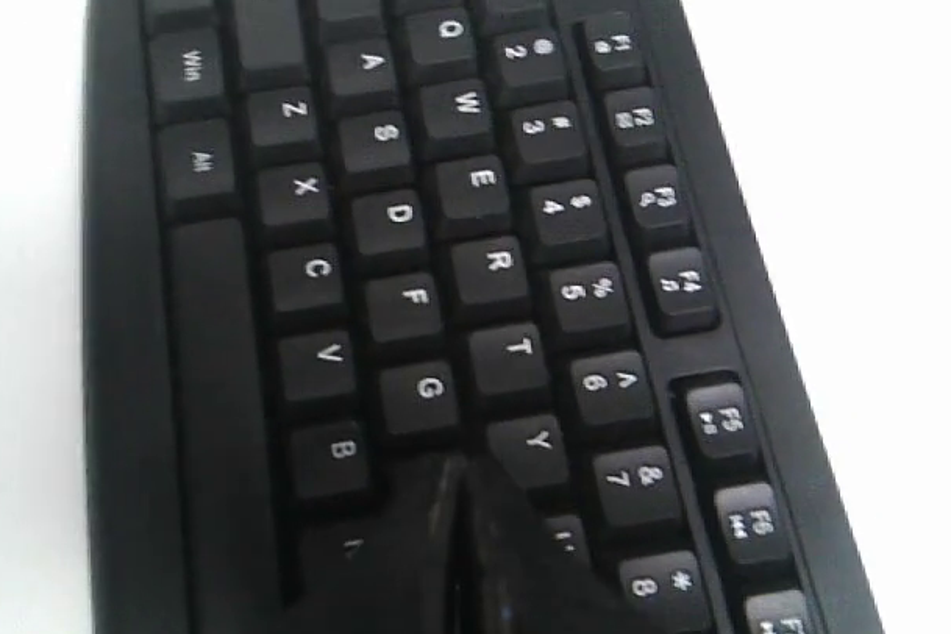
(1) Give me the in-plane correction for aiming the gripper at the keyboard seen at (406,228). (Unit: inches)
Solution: 0.4 inches left, 1.5 inches up
